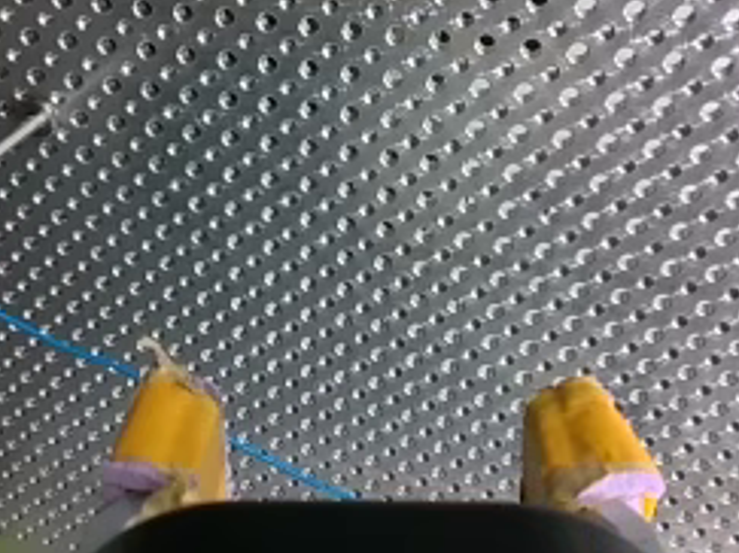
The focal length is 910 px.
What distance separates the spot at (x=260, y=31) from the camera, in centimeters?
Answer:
42.1 centimeters.
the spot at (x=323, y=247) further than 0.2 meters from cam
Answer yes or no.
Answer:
Yes.
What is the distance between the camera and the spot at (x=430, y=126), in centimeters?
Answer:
42.9 centimeters.
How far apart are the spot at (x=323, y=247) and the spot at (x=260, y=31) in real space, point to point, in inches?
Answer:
4.5 inches.
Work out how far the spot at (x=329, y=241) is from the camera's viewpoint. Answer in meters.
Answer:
0.474 meters.
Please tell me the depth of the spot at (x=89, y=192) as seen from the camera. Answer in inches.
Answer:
19.2 inches.
